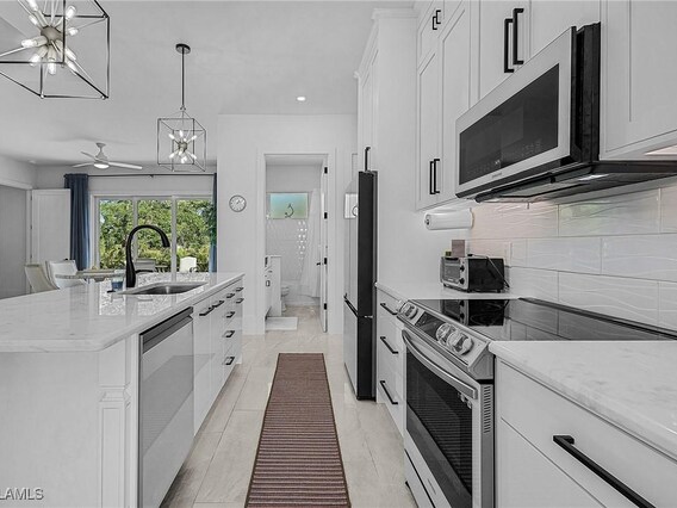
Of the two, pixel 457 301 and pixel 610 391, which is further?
pixel 457 301

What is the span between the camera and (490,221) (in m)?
2.52

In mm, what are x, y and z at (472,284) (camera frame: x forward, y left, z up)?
(2303, -694, -157)

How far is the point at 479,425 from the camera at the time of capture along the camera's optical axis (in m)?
1.17

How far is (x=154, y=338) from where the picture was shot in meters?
1.62

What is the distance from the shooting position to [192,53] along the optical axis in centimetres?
385

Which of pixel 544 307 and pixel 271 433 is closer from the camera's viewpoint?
pixel 544 307

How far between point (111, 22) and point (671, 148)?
3672mm

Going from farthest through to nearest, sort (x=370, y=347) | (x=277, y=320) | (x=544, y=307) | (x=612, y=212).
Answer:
(x=277, y=320) > (x=370, y=347) > (x=544, y=307) > (x=612, y=212)

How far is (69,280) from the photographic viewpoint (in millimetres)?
6332

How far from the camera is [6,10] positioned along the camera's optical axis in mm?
3042

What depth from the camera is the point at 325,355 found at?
4443mm

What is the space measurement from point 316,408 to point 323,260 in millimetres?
3056

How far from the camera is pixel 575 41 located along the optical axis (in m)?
1.19

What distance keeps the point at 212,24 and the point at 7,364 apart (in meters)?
2.88

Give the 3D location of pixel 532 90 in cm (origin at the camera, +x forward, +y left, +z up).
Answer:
(139, -61, 51)

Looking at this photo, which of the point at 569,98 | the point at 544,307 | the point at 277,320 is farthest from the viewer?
the point at 277,320

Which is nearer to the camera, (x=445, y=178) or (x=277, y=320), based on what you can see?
(x=445, y=178)

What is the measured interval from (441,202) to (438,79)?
72cm

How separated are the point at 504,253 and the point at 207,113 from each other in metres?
4.57

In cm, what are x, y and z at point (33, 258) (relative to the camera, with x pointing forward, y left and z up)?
(895, 607, -8)

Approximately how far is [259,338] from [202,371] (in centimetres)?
293

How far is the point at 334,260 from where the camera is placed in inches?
224
